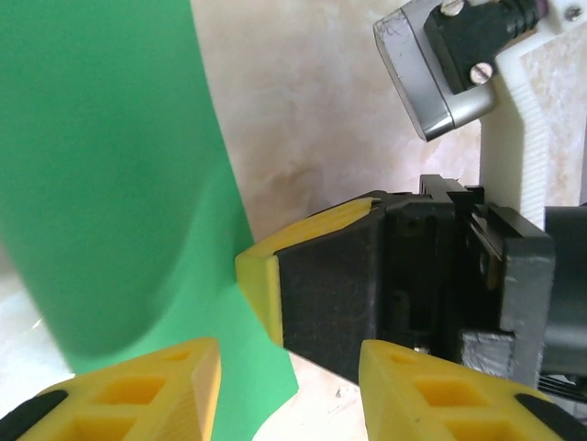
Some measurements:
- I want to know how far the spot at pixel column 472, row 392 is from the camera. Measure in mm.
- about 66 mm
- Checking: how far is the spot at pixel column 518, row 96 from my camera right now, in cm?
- about 9.5 cm
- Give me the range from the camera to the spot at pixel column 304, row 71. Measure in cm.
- about 16.1 cm
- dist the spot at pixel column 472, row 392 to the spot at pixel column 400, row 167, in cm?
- about 16.5 cm
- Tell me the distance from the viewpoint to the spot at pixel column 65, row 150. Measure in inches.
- about 4.4 in
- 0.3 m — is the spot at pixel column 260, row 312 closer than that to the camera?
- yes
